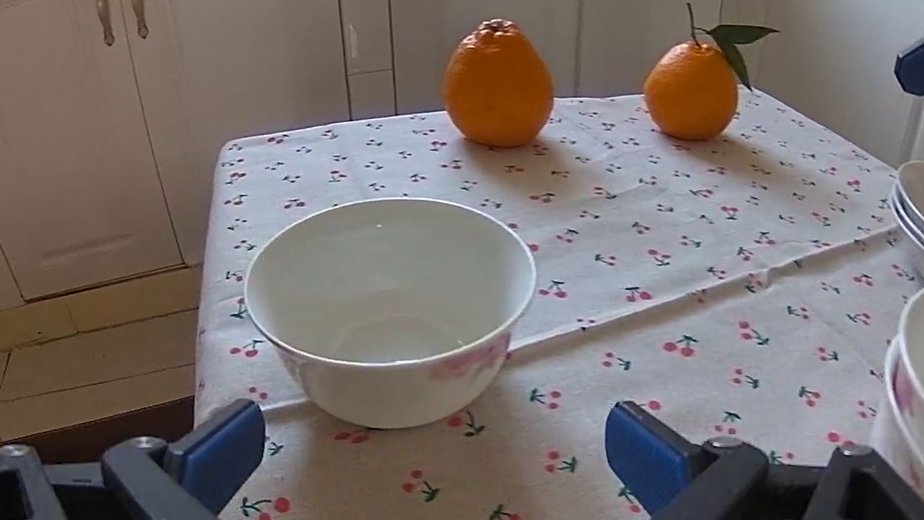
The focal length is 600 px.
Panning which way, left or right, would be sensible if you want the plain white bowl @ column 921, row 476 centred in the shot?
Right.

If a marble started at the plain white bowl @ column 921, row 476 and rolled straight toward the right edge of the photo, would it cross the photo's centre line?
No.

